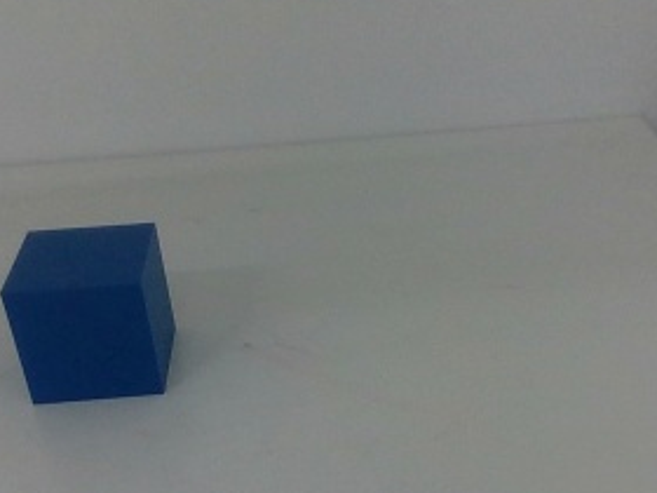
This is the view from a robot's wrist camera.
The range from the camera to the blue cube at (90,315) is 39.3 cm.
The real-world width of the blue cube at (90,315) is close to 6.1 cm.
